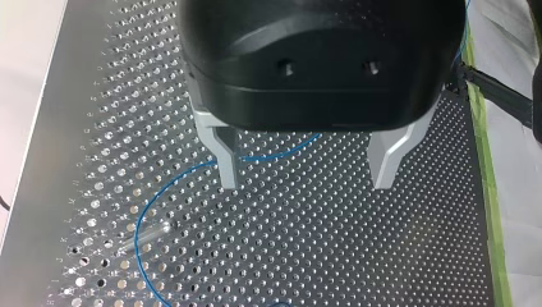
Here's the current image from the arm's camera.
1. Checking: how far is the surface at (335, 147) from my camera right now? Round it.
about 62 centimeters
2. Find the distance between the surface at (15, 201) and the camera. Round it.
about 38 centimeters
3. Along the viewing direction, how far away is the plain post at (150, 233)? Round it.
about 43 centimeters
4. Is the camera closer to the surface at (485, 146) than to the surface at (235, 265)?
no
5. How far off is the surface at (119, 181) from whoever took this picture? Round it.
about 44 centimeters
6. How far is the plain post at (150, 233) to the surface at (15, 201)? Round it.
about 13 centimeters
